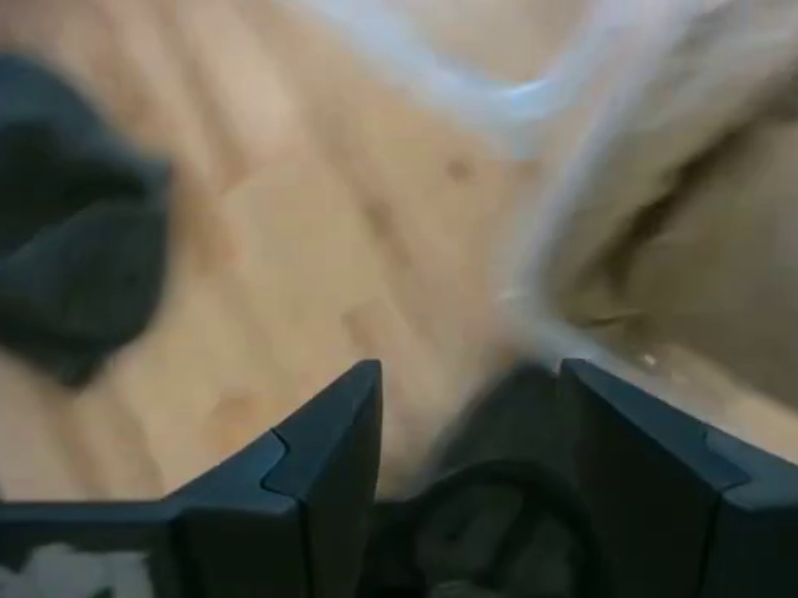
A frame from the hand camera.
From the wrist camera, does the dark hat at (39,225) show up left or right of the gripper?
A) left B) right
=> A
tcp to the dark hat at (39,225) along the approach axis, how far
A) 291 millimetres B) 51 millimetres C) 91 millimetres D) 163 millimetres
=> A
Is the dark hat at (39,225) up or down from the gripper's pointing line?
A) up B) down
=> B
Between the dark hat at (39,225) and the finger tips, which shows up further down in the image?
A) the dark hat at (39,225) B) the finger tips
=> B
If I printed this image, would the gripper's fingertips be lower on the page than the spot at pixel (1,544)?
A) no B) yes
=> A
